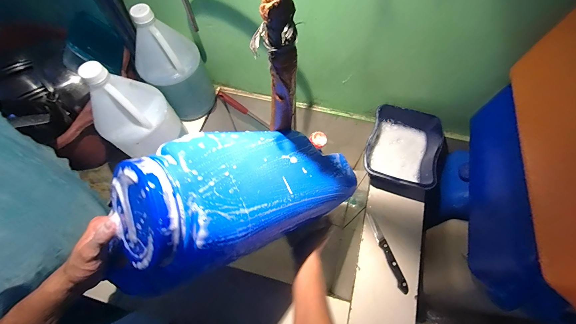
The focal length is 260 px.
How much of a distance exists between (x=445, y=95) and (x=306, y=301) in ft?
1.82

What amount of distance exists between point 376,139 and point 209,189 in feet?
1.66

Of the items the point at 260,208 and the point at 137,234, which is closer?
the point at 137,234

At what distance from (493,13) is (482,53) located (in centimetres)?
7.6

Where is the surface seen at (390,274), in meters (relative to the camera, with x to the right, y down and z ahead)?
(0.227, 0.249, 0.570)

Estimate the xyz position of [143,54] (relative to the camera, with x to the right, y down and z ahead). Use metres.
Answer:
(-0.323, -0.242, 0.576)

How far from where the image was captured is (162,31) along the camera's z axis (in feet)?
1.89

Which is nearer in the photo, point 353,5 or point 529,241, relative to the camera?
point 529,241

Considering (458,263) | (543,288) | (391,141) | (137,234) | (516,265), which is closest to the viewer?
(137,234)

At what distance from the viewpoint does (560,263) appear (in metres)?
0.31

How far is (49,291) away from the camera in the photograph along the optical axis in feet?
1.03

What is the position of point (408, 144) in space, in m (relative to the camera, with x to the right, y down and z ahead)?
(0.316, -0.045, 0.673)

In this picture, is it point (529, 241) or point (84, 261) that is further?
point (529, 241)

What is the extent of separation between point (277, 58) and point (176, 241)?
22.6 centimetres

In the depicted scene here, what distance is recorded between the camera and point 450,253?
23.59 inches

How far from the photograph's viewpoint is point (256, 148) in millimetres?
380

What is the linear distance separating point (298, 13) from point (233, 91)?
360 millimetres

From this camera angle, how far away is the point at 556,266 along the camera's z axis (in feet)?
1.01

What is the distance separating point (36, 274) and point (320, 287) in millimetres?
441

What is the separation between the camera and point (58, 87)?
0.67 meters

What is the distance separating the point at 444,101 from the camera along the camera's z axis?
2.058 feet

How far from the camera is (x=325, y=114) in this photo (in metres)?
0.79

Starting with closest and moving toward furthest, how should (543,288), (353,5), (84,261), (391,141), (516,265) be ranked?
(84,261), (543,288), (516,265), (353,5), (391,141)
